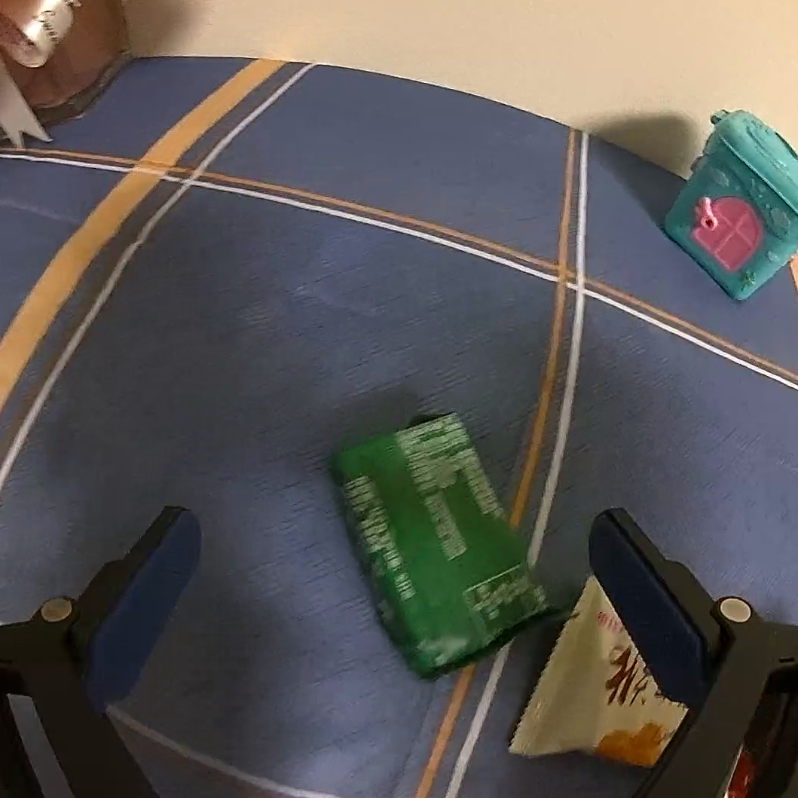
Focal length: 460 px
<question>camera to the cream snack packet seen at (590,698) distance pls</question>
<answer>109 millimetres</answer>
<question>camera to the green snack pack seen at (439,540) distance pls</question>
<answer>123 millimetres</answer>
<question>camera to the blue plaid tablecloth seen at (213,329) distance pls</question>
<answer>171 millimetres</answer>
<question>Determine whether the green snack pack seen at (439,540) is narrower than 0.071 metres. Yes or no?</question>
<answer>yes</answer>
